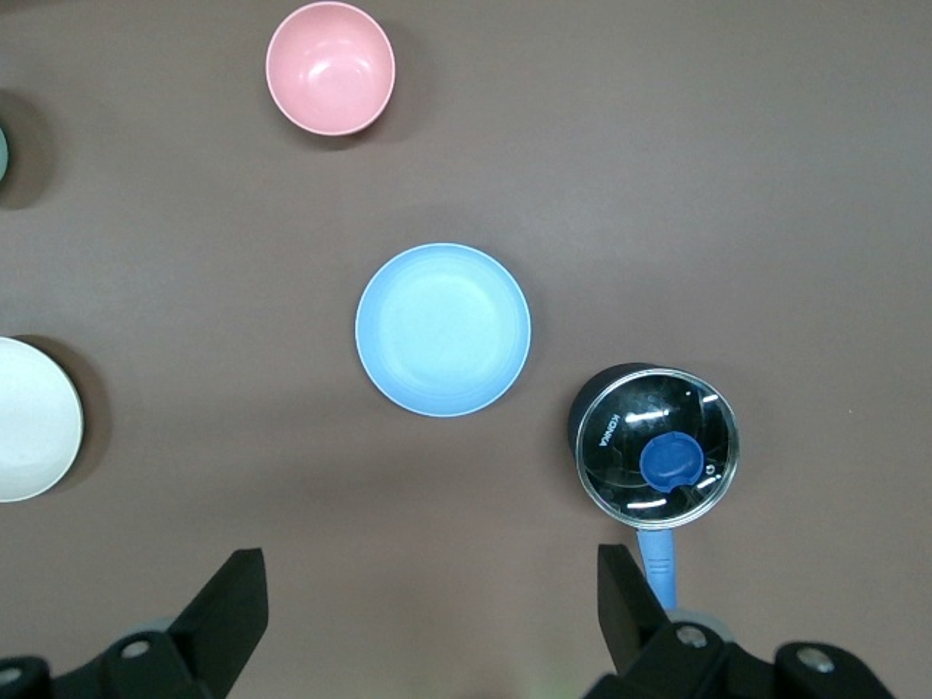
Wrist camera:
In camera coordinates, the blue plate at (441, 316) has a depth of 0.656 metres.
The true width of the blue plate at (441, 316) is 0.198 metres.
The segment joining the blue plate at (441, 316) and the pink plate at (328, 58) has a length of 0.312 metres.
